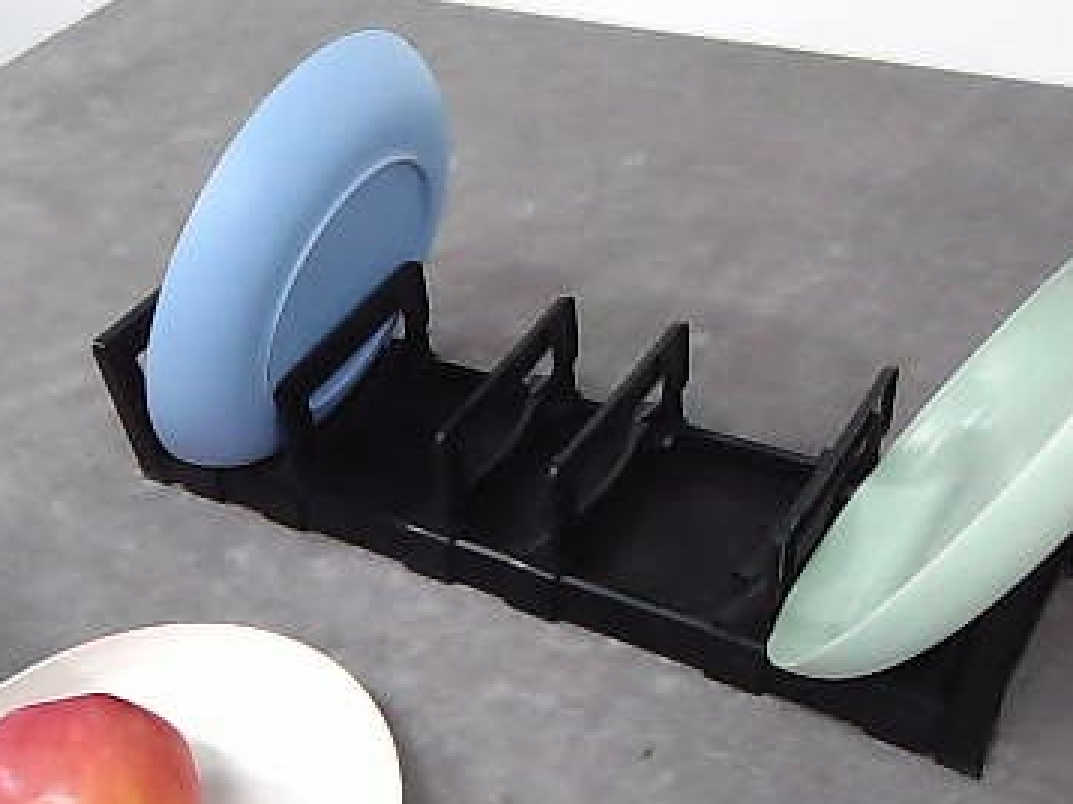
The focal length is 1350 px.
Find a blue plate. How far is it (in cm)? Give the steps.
Location: (319, 196)
Edges: (154, 427), (426, 69)
Size in the image = √((426 − 154)² + (427 − 69)²) = 450 px
Actual size ≈ 18.3 cm
Depth = focal length × actual size ÷ size in the image = 1350 × 18.3 ÷ 450 = 54.9 cm
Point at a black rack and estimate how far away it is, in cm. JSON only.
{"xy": [639, 526], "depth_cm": 57.5}
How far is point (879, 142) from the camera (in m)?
0.77
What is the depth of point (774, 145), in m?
0.78
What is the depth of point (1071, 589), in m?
0.52
